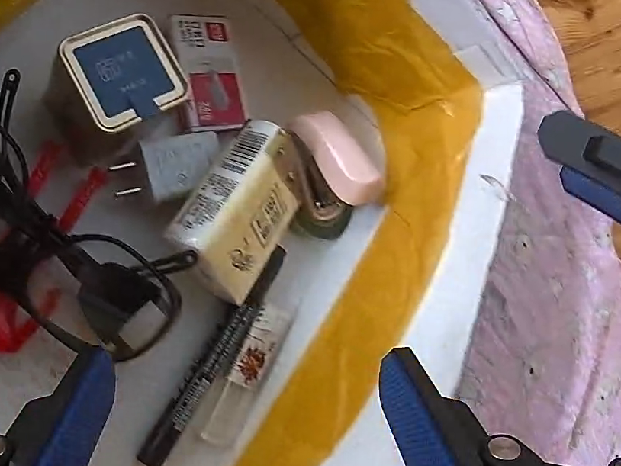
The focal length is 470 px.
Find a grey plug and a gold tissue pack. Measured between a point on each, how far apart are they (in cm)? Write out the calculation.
Grey plug: at (169, 166), depth ≈ 22.1 cm
Gold tissue pack: at (238, 213), depth ≈ 20.8 cm
Difference in the image plane ≈ 4.0 cm
Depth difference = 22.1 - 20.8 = 1.3 cm
Distance = √(difference in the image plane² + depth difference²) = √(4.0² + 1.3²) = 4.2 cm
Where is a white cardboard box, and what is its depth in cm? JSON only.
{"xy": [484, 191], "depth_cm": 20.0}
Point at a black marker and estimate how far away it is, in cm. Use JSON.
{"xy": [209, 377], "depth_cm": 22.6}
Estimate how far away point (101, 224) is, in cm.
21.7
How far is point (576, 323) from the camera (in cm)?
46.8
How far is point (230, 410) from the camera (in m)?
0.236
